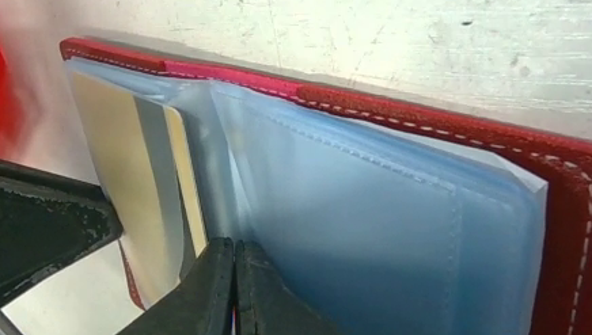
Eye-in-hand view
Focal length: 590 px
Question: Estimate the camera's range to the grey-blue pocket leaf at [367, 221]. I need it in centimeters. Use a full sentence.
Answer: The camera sees the grey-blue pocket leaf at [367, 221] at a depth of 11.0 centimetres.

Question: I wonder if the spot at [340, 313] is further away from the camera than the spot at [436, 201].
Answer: Yes

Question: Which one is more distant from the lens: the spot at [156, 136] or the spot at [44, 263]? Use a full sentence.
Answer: Comparing how far the spot at [156, 136] and the spot at [44, 263] are from the camera, the farther is the spot at [44, 263].

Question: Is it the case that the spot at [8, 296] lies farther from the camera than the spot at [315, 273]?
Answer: Yes

